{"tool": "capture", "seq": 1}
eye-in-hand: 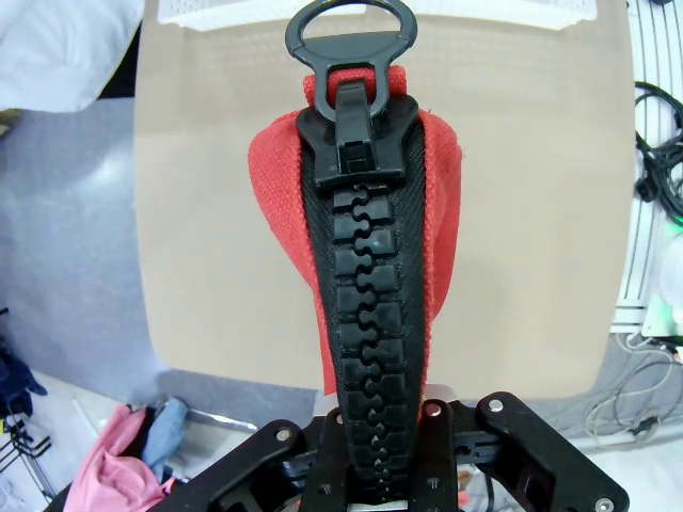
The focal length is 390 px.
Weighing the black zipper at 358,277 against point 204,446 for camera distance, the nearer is the black zipper at 358,277.
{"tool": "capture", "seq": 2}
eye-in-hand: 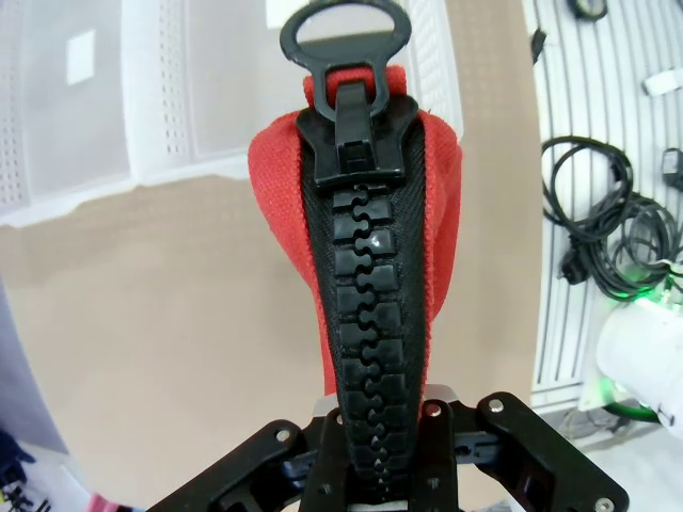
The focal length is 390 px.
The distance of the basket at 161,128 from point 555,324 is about 51.9 centimeters.
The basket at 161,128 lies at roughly 25.2 centimeters from the camera.
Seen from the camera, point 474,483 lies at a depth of 38.8 centimeters.
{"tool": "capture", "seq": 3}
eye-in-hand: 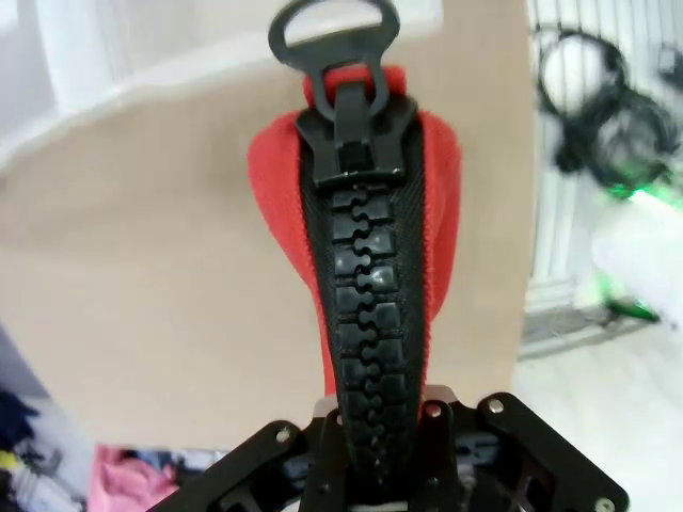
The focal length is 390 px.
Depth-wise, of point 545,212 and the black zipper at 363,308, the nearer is the black zipper at 363,308.
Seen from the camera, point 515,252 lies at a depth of 32.0 centimeters.
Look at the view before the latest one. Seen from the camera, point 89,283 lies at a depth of 33.6 centimeters.
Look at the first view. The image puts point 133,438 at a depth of 138.6 centimeters.
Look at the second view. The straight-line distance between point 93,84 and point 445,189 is 34.8 centimeters.
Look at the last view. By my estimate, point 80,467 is 221.6 centimeters from the camera.
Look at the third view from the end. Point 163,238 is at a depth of 44.6 centimeters.
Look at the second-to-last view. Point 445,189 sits 10.8 centimeters from the camera.
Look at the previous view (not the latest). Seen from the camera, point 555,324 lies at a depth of 47.8 centimeters.
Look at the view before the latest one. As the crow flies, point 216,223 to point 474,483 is 40.2 centimeters.
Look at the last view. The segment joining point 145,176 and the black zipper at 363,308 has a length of 26.2 centimeters.
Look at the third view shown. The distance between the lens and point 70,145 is 25.1 centimeters.
